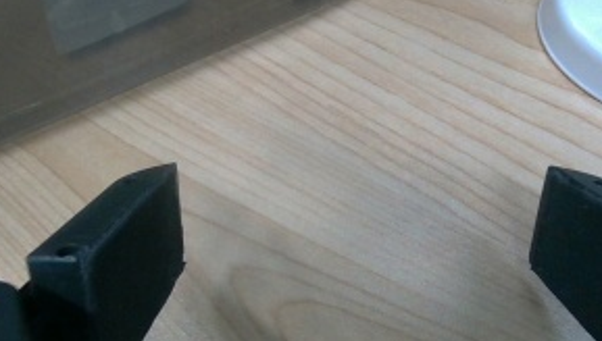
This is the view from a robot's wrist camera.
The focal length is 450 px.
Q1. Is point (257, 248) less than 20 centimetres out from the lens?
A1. yes

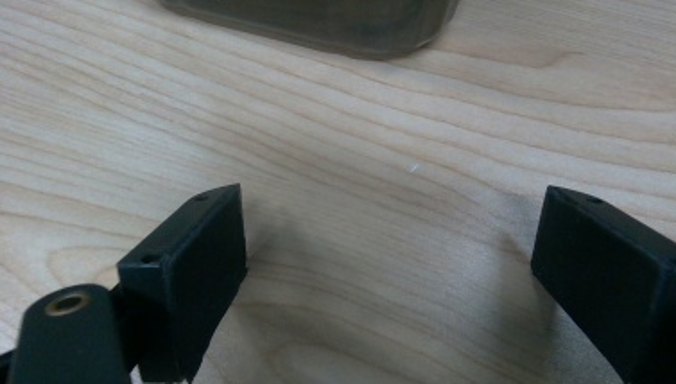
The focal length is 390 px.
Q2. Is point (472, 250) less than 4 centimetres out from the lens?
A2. no

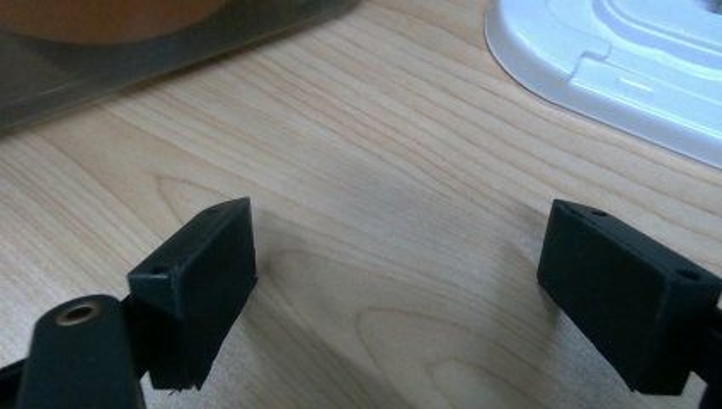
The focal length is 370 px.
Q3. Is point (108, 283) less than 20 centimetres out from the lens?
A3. yes

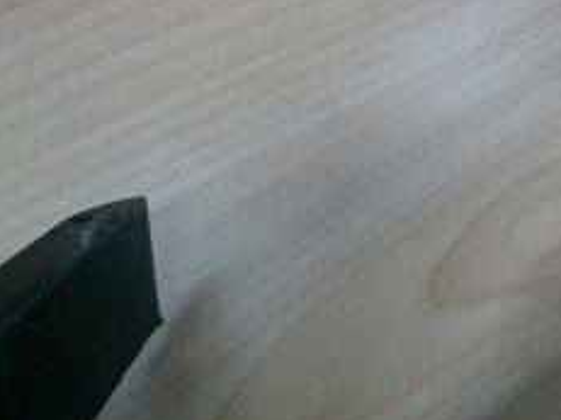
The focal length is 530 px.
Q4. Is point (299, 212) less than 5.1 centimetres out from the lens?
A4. no

